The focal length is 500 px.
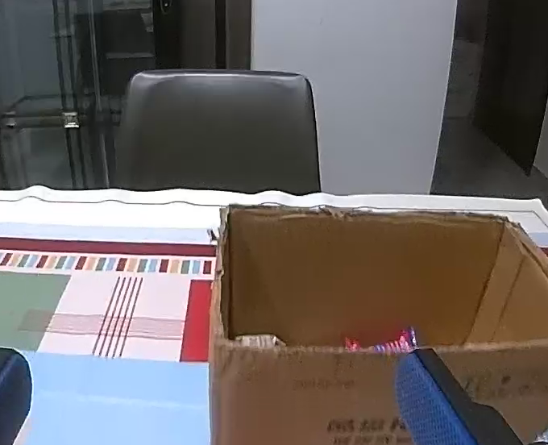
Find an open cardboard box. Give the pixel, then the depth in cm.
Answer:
[379,411], 26.1 cm

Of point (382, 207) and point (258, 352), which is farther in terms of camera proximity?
point (382, 207)

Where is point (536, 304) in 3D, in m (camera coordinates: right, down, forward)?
(0.193, 0.059, 0.324)

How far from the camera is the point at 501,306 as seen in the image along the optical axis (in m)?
0.371

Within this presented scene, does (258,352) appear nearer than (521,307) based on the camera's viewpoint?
Yes

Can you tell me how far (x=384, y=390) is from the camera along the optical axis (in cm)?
25.1

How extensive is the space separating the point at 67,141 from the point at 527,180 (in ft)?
8.032

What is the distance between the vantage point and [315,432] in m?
0.269

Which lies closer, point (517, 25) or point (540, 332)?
point (540, 332)

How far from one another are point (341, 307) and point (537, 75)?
2.810 metres

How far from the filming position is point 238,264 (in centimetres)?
37.8

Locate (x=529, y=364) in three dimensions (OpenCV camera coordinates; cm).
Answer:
(14.7, 7.9, 24.7)

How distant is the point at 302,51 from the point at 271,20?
0.121 m

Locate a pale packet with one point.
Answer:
[255,340]

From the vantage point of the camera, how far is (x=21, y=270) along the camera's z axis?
1.687ft

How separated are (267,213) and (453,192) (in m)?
2.292

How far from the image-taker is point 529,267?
337 mm

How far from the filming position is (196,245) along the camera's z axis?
0.584m

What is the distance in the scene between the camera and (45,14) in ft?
4.328

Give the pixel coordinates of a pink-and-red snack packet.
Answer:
(400, 344)
